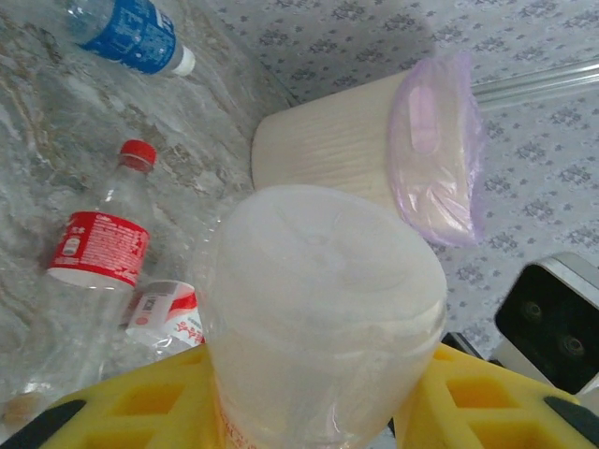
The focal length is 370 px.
The spot at (387, 272) or the spot at (153, 323), farther from camera? -> The spot at (153, 323) is further.
I need to know: is the spot at (542, 261) nearer the camera than the spot at (168, 163) is? -> yes
What's the distance from my viewpoint to the spot at (45, 41), in cm? -> Estimated at 30 centimetres.
In three-dimensional space, how far apart are the spot at (153, 323) and the spot at (510, 199), in cm? -> Roughly 68 centimetres in a straight line.
Depth estimate for the spot at (510, 199), please. Give it in cm. -> The spot at (510, 199) sits about 71 centimetres away.
